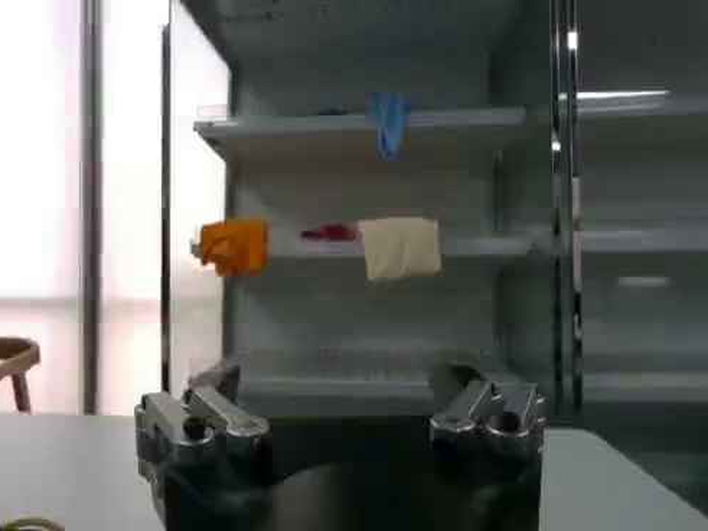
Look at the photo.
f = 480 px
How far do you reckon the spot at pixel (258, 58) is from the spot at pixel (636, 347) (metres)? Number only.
1.57
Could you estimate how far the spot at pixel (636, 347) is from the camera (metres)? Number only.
1.53
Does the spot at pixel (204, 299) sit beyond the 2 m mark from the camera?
No.
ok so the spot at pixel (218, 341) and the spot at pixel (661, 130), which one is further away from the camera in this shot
spot at pixel (218, 341)
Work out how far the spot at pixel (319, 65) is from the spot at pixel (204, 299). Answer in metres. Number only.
0.90
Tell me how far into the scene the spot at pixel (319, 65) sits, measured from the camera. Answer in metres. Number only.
1.68
